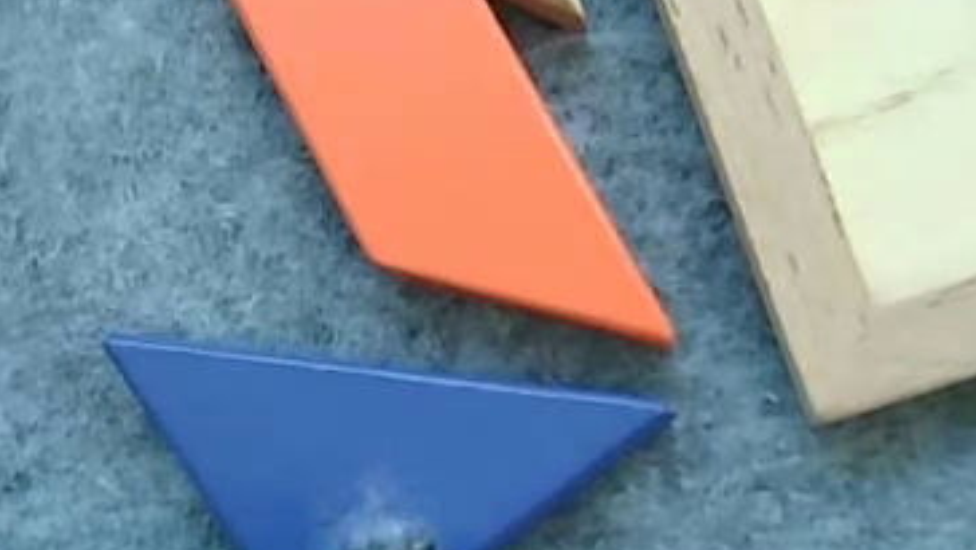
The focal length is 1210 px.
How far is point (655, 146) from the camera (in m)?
0.139
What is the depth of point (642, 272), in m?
0.138
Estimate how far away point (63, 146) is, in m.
0.154
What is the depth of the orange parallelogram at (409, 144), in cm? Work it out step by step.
Actual span ≈ 2.5 cm
Opposite edges: (334, 188), (527, 77)
Span in the image = sqrt((527 - 334)^2 + (188 - 77)^2) = 223 px
Depth = focal length * actual span / span in the image = 1210 * 2.5 / 223 = 13.6 cm
